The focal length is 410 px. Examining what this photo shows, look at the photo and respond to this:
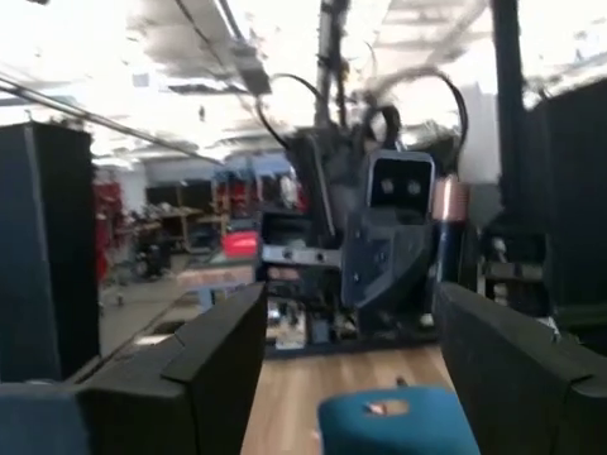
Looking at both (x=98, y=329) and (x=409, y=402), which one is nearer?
(x=409, y=402)

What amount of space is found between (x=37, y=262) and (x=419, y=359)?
9.190ft

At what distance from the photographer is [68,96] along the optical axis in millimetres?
4871

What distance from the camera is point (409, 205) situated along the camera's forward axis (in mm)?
276

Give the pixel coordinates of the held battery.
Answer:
[448, 200]

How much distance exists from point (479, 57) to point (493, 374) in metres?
4.772

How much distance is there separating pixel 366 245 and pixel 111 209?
542.5cm

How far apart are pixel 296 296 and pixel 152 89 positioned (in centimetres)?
536.3

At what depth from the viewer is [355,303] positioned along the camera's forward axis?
220mm

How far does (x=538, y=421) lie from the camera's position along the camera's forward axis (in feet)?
0.210

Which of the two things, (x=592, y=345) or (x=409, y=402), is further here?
(x=592, y=345)

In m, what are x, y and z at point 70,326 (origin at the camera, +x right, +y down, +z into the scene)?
(-1.621, 0.692, 2.884)

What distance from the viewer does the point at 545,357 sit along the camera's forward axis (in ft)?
0.211

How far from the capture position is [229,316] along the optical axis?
8.2 centimetres

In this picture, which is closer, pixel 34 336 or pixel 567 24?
pixel 34 336

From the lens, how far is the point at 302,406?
554mm

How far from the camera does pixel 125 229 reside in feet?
17.045

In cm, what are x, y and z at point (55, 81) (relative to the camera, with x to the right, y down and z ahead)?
(-285.4, -168.0, 478.8)
